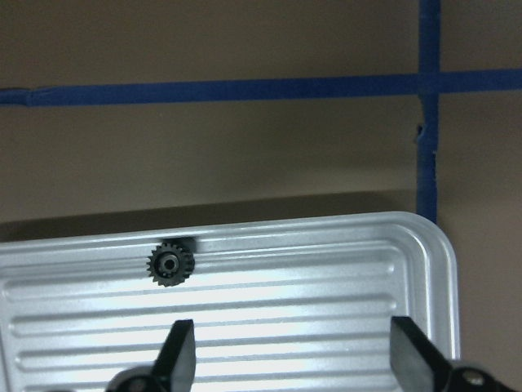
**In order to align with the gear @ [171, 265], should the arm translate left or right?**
Left, no doubt.

